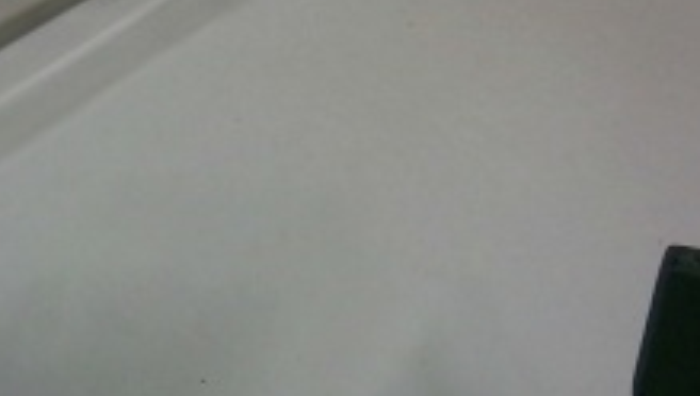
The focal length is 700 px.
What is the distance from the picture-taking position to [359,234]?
0.592 ft

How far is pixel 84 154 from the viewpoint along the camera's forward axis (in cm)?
17.6

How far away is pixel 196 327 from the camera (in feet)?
0.49

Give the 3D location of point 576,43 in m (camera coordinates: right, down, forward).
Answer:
(0.078, -0.054, 0.263)

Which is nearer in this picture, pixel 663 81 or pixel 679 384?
pixel 679 384

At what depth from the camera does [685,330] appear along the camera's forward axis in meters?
0.09

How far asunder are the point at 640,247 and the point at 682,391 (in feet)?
0.39

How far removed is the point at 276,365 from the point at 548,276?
0.253 ft

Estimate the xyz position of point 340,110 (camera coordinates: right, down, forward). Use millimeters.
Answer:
(-4, -26, 211)

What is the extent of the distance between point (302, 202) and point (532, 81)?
0.328 ft

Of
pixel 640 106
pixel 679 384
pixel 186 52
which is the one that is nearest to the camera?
pixel 679 384

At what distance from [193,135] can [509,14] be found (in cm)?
13.5

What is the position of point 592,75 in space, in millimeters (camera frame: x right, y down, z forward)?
(80, -41, 252)

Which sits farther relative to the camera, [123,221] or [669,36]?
[669,36]

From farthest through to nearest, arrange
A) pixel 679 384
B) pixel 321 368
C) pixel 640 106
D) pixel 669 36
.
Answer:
pixel 669 36 → pixel 640 106 → pixel 321 368 → pixel 679 384

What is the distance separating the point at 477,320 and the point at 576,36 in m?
0.14

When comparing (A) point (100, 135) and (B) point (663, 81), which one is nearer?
(A) point (100, 135)

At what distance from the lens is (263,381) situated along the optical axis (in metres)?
0.15

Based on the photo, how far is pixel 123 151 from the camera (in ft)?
0.59

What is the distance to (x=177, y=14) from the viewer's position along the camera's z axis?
22.5 centimetres

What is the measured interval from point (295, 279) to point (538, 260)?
0.07 metres

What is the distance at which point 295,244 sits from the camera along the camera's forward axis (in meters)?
0.17

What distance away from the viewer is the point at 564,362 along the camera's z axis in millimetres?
169
